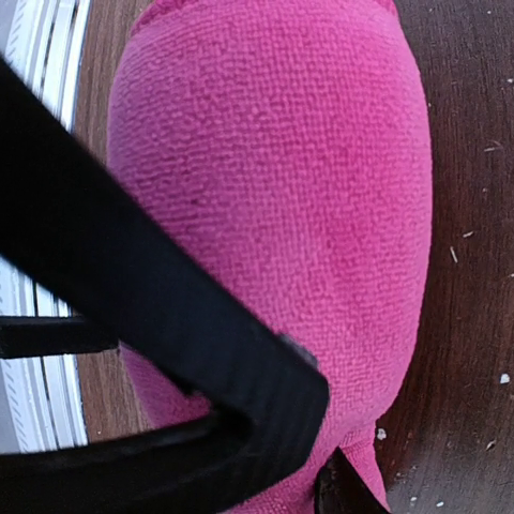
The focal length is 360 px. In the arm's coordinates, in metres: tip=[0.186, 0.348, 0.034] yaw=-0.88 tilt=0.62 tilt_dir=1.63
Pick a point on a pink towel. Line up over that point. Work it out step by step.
Pink towel: pixel (269, 133)
Where the gripper would land: (295, 412)
Offset right in the image ~ 0.021 m, ignoring height (the point only appears left of the landing spot because of the viewpoint)
Offset up in the image ~ 0.075 m
Image right, in the arm's axes = (cos(yaw), sin(yaw)) = (cos(-0.88), sin(-0.88)) = (0.637, -0.771)
Image up, in the arm's axes = (-sin(yaw), cos(yaw)) = (0.771, 0.637)
Move = offset right * image right + offset up * image up = 0.021 * (0.637, -0.771) + 0.075 * (0.771, 0.637) = (0.071, 0.032) m
Target = tip + move = (0.186, 0.348) + (0.071, 0.032) = (0.257, 0.380) m
Length of the move = sqrt(0.071**2 + 0.032**2) = 0.078 m
Lined up before the move (within 0.02 m)? 0.078 >= 0.02, so no
